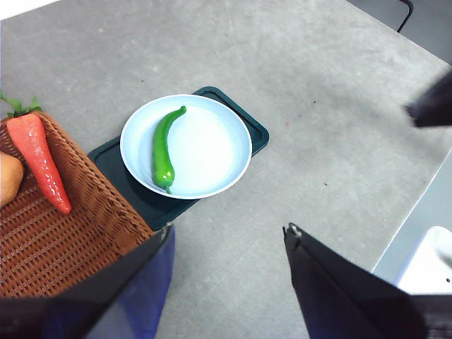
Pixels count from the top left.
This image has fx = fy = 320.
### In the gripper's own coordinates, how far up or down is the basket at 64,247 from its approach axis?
Down: 6.2 inches

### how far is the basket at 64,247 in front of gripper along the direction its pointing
9.2 inches

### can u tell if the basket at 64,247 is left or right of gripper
Left

